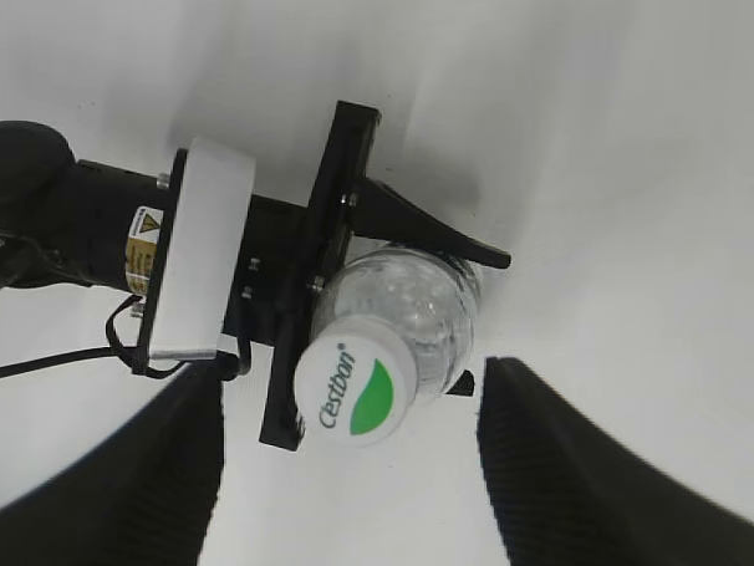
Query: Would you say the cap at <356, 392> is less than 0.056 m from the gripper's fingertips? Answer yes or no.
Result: yes
